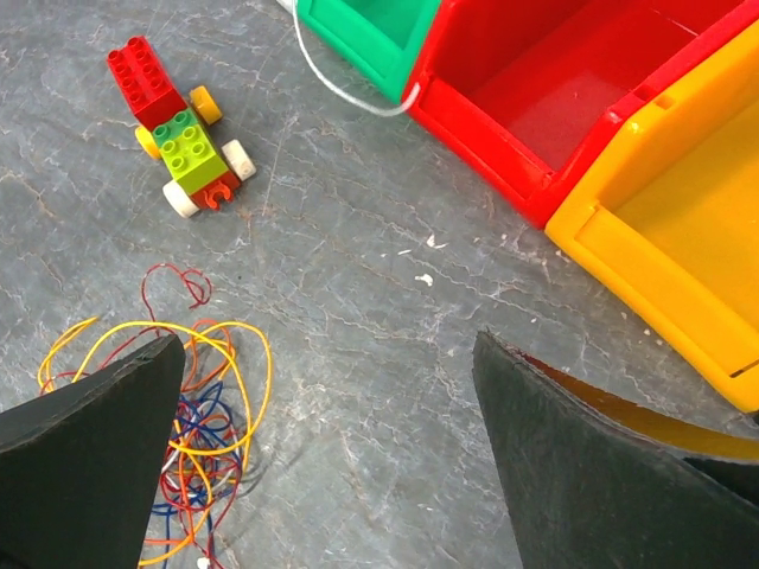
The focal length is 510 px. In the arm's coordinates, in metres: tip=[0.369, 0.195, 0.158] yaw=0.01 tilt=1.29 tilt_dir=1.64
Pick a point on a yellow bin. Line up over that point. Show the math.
Yellow bin: pixel (694, 219)
Spot straight below the gripper: (391, 419)
Offset right in the picture ≈ 0.171 m
Offset up in the picture ≈ 0.096 m
Picture right, in the arm's axes = (cos(yaw), sin(yaw)) = (cos(0.01), sin(0.01)) = (1.000, 0.010)
Picture up, in the arm's axes = (-sin(yaw), cos(yaw)) = (-0.010, 1.000)
Move = offset right × picture right + offset up × picture up = 0.171 × (1.000, 0.010) + 0.096 × (-0.010, 1.000) = (0.170, 0.098) m
New position = tip + move = (0.369, 0.195) + (0.170, 0.098) = (0.539, 0.293) m
Length of the move = √(0.170² + 0.098²) = 0.196 m
Lined up already (within 0.02 m)? 0.196 ≥ 0.02, so no
